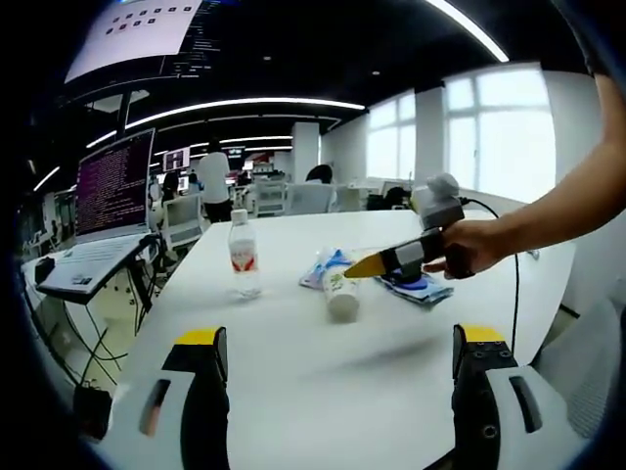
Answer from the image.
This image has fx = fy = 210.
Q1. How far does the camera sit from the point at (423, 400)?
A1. 177mm

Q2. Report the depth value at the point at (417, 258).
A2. 243mm

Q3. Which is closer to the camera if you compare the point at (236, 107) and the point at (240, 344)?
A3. The point at (240, 344)

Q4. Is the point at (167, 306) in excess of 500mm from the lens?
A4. No

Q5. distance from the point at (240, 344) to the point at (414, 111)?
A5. 4011mm

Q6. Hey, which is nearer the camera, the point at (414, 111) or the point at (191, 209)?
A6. The point at (191, 209)

